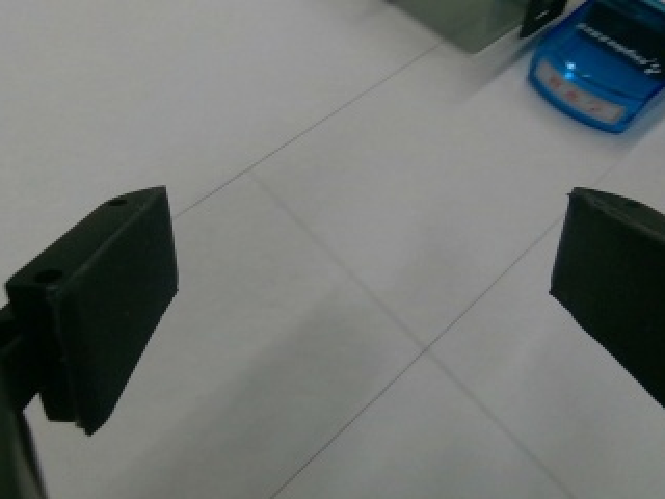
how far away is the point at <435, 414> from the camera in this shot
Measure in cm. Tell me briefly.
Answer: Estimated at 13.1 cm.
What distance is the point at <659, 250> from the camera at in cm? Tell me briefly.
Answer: Around 7.1 cm.
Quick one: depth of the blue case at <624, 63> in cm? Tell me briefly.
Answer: About 17.2 cm from the camera.
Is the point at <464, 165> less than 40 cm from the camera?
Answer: yes
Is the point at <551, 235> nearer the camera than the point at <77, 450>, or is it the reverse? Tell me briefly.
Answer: Pretty sure it's the point at <77, 450>.
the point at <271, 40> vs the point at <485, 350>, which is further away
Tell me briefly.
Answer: Probably the point at <271, 40>.
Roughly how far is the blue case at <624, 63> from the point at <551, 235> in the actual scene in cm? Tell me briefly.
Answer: My estimate is 7.8 cm.
